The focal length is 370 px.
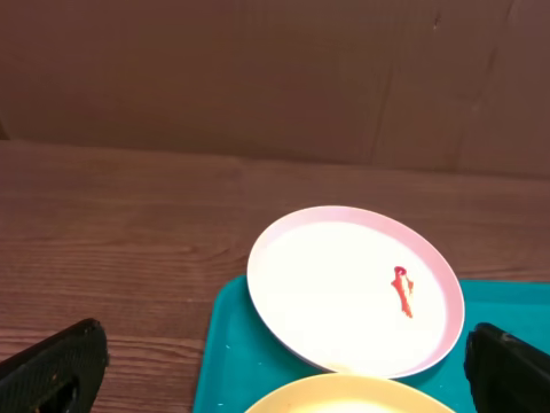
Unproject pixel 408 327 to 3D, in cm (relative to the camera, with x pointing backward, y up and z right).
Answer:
(-30.4, -10.0, 11.1)

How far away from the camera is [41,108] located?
23.51 inches

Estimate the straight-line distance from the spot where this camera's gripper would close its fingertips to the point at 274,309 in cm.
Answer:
21.4

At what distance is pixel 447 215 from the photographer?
0.50 meters

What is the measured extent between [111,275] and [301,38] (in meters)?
0.40

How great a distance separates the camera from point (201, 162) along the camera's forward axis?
584 millimetres

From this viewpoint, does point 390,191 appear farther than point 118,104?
No

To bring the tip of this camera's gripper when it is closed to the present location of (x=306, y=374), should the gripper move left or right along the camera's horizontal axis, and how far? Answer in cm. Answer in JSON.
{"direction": "right", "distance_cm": 2.1}

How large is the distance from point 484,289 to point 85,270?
382mm

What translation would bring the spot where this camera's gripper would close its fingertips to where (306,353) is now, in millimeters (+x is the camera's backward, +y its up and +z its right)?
(-181, -76, 21)

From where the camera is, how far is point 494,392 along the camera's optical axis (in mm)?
81

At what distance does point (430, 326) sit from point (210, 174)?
0.36m

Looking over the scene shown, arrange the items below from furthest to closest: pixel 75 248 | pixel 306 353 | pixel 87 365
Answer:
1. pixel 75 248
2. pixel 306 353
3. pixel 87 365

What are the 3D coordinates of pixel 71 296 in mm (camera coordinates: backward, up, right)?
(-325, -78, -175)

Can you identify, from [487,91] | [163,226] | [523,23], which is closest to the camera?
[163,226]

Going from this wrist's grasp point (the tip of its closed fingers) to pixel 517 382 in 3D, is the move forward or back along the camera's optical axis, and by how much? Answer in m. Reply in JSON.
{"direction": "back", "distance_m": 0.022}

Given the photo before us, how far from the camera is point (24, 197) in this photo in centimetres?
45.7

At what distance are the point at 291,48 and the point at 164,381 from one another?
0.45 meters

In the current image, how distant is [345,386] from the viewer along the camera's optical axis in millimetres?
245

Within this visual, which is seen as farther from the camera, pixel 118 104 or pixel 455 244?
pixel 118 104

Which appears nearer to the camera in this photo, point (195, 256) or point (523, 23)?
point (195, 256)

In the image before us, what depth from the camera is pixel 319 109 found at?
1.893 ft

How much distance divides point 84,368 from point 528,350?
9.7 centimetres

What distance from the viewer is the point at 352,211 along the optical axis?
0.38 metres

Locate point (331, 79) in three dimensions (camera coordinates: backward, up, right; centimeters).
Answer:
(-55.2, 18.9, 8.5)

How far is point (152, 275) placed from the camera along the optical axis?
1.163 feet

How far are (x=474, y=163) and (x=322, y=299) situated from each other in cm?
44.9
